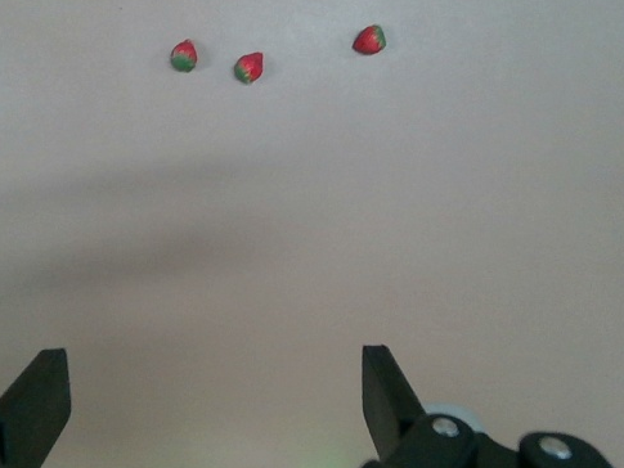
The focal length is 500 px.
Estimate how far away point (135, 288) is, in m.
0.65
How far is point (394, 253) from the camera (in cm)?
64.4
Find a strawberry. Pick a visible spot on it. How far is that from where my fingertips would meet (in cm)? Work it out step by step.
Where the fingertips would meet: at (216, 354), depth ≈ 16.4 cm
Strawberry: at (369, 41), depth ≈ 58.8 cm
Ahead = object depth − fingertip depth = 58.8 − 16.4 = 42.4 cm
Right of the fingertips ≈ 15.4 cm
Down from the fingertips ≈ -21.5 cm
Total distance = √(ahead² + right² + down²) = √(42.4² + 15.4² + (-21.5)²) = 50.0 cm
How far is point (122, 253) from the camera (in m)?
0.64
